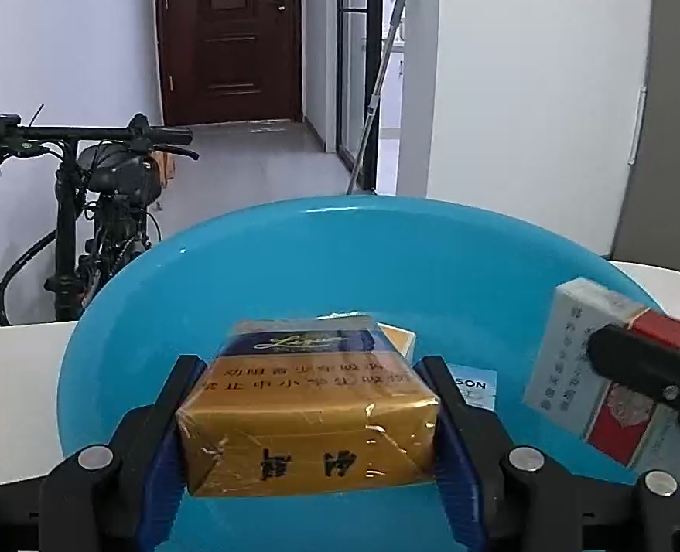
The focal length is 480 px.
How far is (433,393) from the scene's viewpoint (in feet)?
0.312

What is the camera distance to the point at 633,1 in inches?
51.16

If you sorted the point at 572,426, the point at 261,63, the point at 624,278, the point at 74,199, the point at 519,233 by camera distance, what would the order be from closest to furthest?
the point at 572,426 → the point at 624,278 → the point at 519,233 → the point at 74,199 → the point at 261,63

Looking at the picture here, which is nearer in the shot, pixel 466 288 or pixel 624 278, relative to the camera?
pixel 624 278

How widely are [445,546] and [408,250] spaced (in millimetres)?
227

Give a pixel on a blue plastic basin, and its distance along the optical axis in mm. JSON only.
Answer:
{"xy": [295, 260], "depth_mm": 362}

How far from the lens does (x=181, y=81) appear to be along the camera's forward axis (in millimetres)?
3561

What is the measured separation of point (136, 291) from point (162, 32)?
3.857 m

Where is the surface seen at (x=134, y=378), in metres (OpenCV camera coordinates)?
(-0.109, 0.056, 0.234)

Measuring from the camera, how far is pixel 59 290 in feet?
2.335

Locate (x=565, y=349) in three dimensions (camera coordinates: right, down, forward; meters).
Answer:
(0.087, 0.029, 0.167)

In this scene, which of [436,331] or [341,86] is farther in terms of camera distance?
[341,86]

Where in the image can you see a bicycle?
(93,185)

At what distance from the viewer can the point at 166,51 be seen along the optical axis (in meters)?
3.394

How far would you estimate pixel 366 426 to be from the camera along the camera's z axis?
0.290ft

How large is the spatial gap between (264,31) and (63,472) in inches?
158.34

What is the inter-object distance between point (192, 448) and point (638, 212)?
2036mm

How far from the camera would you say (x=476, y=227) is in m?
0.361

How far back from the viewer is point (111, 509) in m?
0.066

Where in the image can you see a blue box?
(474, 386)
